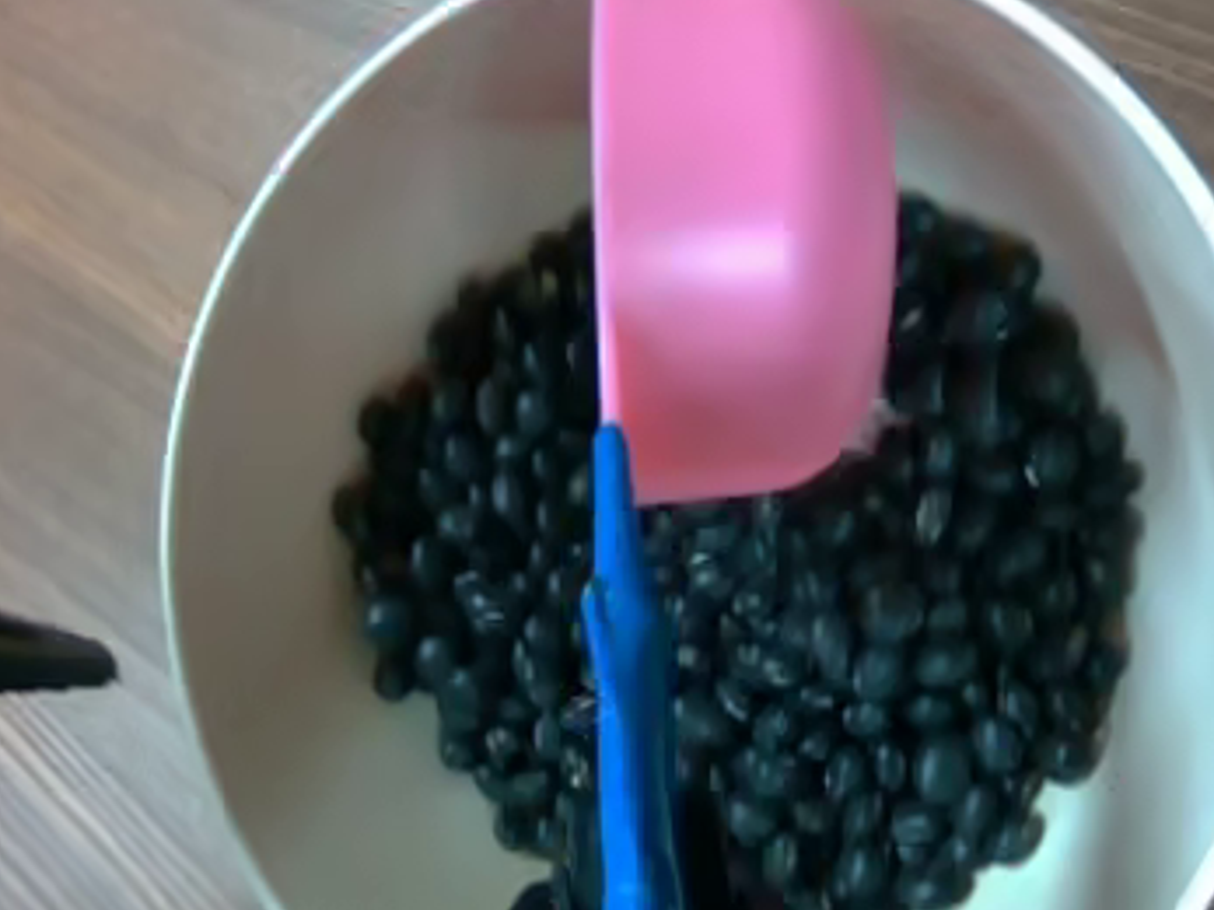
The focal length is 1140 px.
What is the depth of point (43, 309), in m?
0.355
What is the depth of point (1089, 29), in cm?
22.5
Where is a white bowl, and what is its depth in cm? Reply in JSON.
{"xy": [435, 162], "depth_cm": 19.3}
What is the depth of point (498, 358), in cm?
21.4
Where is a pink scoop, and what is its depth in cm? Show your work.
Location: (746, 176)
Edges: (596, 217), (893, 217)
Apparent size = 893 - 596 = 297 px
True size: about 3.7 cm
Depth = focal length * true size / apparent size = 1140 * 3.7 / 297 = 14.2 cm
